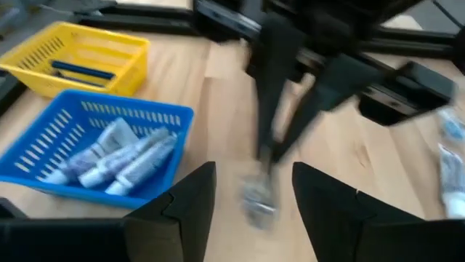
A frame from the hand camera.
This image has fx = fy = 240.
Query: If the gripper swept sideways toward the white cap near (118, 189), which of its sides, right or left, would the gripper reach last, as seen from the camera?
Result: left
Query: If the right half of the photo were blacked out, could you still see the white cap near (118, 189)?
Result: yes
